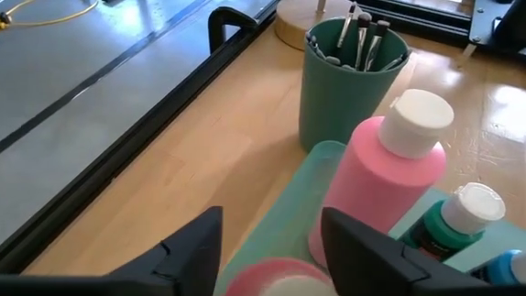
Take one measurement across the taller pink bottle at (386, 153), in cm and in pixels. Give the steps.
Actual span ≈ 4.8 cm
Edges: (351, 137), (439, 177)
Span in the image = √((439 − 351)² + (177 − 137)²) = 97 px
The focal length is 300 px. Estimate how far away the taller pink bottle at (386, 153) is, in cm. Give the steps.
Distance = focal length × actual span / span in the image = 300 × 4.8 / 97 = 14.8 cm
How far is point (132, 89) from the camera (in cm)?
172.7
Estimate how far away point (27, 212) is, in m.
1.225
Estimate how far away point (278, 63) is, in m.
0.438
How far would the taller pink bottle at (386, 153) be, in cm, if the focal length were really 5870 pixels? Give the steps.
Distance = focal length × actual span / span in the image = 5870 × 4.8 / 97 = 290.5 cm
